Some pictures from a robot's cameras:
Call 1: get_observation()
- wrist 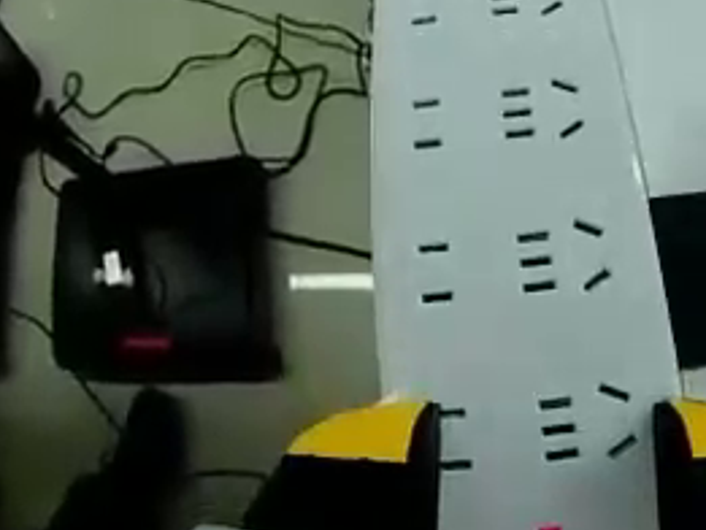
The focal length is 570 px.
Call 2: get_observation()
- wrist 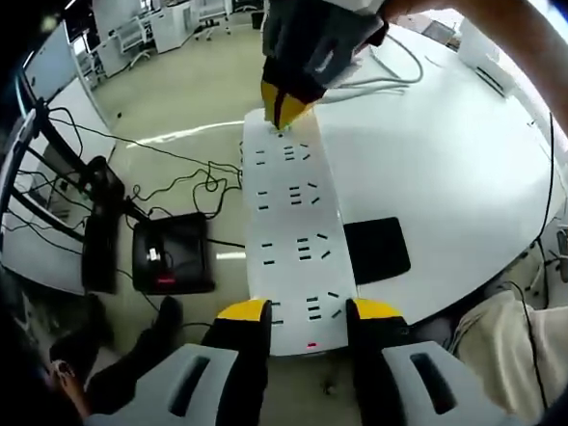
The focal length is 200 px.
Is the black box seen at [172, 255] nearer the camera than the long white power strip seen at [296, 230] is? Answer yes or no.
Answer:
No.
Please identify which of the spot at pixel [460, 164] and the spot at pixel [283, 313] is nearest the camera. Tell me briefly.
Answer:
Looks like the spot at pixel [283, 313].
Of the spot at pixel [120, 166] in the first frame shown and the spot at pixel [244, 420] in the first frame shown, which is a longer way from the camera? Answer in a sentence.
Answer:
The spot at pixel [120, 166] in the first frame shown is further away.
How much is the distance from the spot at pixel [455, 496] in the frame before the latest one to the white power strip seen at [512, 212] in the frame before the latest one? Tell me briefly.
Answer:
Straight line: 0.073 meters.
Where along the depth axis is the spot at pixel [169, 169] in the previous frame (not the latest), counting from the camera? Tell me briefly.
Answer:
Around 0.981 meters.
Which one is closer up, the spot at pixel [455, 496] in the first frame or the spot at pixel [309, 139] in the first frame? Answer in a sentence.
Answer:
The spot at pixel [455, 496] in the first frame is nearer the lens.
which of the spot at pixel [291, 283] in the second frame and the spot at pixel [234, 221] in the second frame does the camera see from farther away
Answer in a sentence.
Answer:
The spot at pixel [234, 221] in the second frame is further.
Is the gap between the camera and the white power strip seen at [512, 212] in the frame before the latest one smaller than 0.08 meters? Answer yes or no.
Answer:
No.
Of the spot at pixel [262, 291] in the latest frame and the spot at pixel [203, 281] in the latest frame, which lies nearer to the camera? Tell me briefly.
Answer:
The spot at pixel [262, 291] in the latest frame.
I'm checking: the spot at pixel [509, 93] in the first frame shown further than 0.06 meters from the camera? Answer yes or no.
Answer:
Yes.
